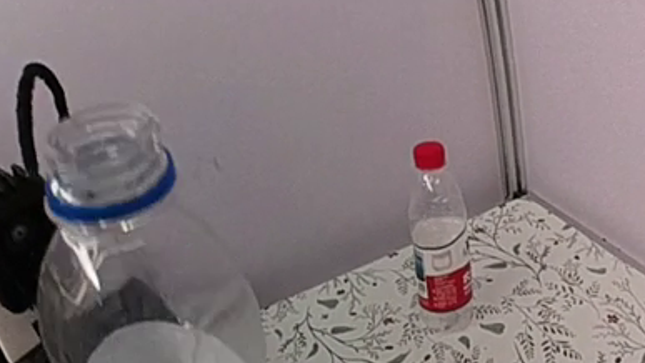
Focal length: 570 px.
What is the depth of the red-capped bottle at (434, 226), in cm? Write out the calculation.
True size ~ 6.2 cm
Opposite edges: (411, 229), (468, 224)
Size in the image = sqrt((468 - 411)**2 + (229 - 224)**2) = 57 px
Depth = focal length * true size / size in the image = 570 * 6.2 / 57 = 62.0 cm
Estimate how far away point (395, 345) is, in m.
0.67
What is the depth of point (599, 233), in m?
0.74
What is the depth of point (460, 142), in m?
0.84
